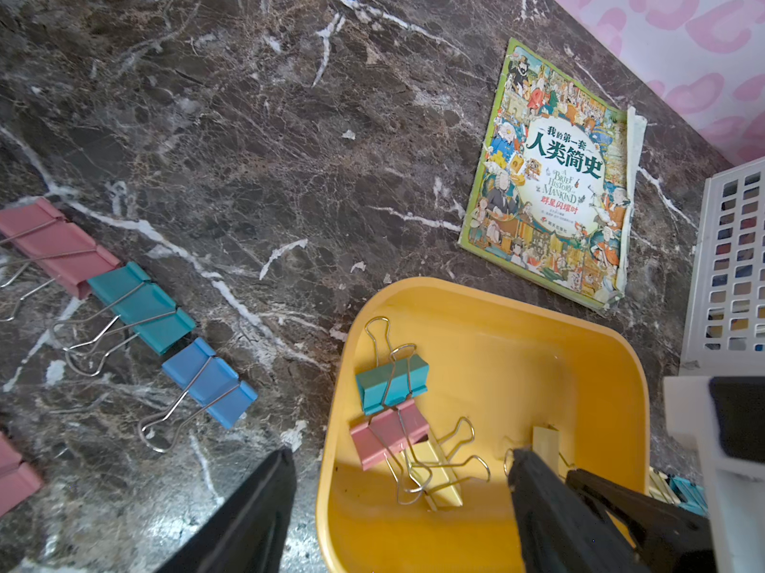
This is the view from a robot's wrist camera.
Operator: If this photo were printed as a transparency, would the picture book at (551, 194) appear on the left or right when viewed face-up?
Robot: right
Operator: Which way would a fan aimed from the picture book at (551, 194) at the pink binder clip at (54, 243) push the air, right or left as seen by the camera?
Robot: left
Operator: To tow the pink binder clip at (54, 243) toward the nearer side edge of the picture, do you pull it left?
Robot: yes
